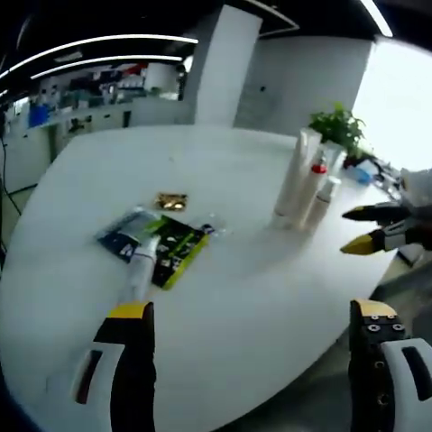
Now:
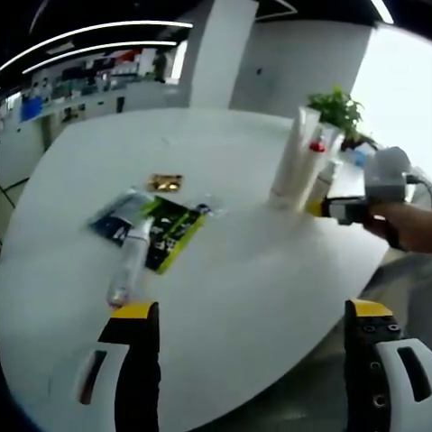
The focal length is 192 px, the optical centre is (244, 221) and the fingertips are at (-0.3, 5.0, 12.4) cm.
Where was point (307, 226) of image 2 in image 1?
[308, 246]
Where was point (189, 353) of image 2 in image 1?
[192, 364]
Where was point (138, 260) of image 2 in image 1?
[145, 276]
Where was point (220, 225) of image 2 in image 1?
[224, 245]
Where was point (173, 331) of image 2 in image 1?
[177, 344]
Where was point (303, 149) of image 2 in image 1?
[305, 170]
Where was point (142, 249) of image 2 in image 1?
[148, 266]
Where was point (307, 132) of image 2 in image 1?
[309, 153]
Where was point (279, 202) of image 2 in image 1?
[281, 222]
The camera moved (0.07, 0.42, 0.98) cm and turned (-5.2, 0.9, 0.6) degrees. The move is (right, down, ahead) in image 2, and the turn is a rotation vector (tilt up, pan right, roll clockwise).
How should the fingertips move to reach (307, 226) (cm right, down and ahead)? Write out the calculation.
Same point in image 1: (308, 246)
Lens distortion: small
Without the rotation = (308, 246) rotated by (5.2, -0.9, -0.6) degrees = (304, 228)
Disparity in x = 304 - 307 = -3 px, too small to triangulate
Estimated depth ~ 33.2 cm
Right of the camera ~ 11.4 cm
Down from the camera ~ 0.9 cm
Offset = (right, down, depth) - fingertips = (11.4, 0.9, 33.2) - (-0.3, 5.0, 12.4) = (11.7, -4.1, 20.8) cm
Between the fingers? no
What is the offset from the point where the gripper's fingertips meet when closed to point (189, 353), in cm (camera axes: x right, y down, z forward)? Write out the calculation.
Same point in image 1: (192, 364)
Lens distortion: too large to triangulate
Estimated depth ~ 14.4 cm
Right of the camera ~ -5.2 cm
Down from the camera ~ 12.4 cm
Offset = (right, down, depth) - fingertips = (-5.2, 12.4, 14.4) - (-0.3, 5.0, 12.4) = (-4.9, 7.4, 2.0) cm
Between the fingers? no
